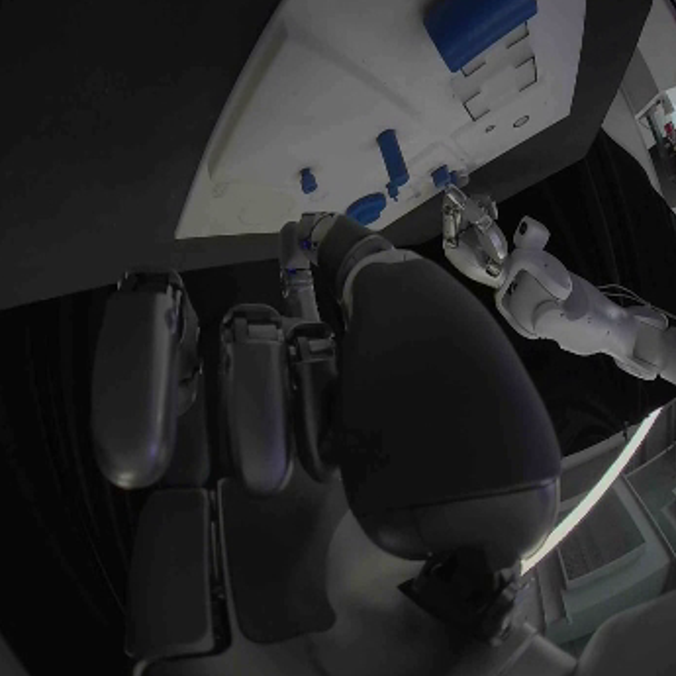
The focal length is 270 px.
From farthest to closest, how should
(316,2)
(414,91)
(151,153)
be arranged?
1. (414,91)
2. (151,153)
3. (316,2)

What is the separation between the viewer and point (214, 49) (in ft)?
0.29

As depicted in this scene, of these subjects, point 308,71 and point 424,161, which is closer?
point 308,71

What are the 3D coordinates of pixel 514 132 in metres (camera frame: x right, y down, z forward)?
(0.225, -0.203, 0.246)

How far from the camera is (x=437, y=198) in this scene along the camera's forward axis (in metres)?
0.44

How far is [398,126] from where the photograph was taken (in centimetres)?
17.7

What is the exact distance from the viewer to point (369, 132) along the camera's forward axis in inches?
6.84

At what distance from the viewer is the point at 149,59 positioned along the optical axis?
0.08 m

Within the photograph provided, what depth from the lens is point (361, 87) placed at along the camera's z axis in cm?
12.8

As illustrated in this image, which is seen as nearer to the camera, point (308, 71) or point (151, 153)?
point (308, 71)

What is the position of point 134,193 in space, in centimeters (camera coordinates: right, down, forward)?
(-15.6, -8.1, 15.3)

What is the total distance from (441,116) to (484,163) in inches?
7.75

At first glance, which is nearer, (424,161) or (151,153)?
(151,153)

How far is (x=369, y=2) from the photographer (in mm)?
84

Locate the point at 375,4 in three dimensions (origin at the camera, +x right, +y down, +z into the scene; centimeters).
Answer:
(1.7, -12.9, 8.6)

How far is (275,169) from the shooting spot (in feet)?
0.58

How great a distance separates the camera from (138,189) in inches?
5.97

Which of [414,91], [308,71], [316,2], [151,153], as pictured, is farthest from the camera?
[414,91]

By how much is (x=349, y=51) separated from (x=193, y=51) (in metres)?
0.09

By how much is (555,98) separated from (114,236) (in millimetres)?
483

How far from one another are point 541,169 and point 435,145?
46.1 centimetres

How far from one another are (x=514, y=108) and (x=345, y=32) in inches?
8.43

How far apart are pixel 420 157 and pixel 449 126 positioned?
5.1 cm
